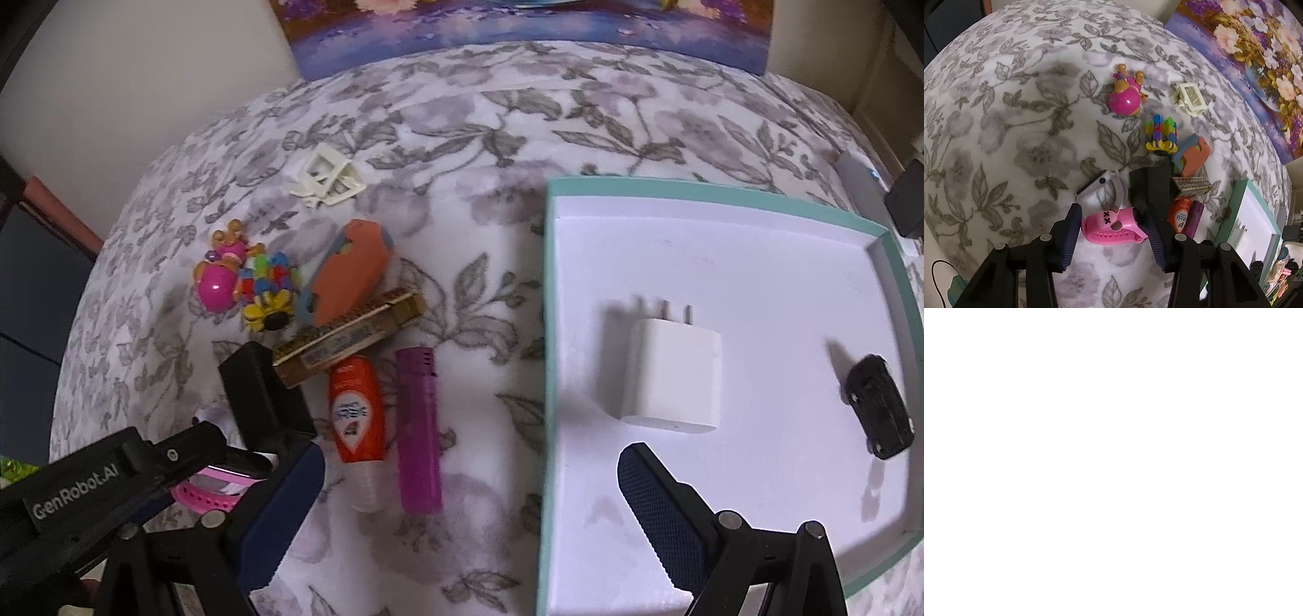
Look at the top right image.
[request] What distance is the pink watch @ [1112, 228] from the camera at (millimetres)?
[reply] 108 mm
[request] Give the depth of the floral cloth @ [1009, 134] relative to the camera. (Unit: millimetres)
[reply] 161 mm
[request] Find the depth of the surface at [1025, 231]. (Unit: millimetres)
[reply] 137 mm
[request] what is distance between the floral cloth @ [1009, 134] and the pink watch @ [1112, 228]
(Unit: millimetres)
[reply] 159 mm
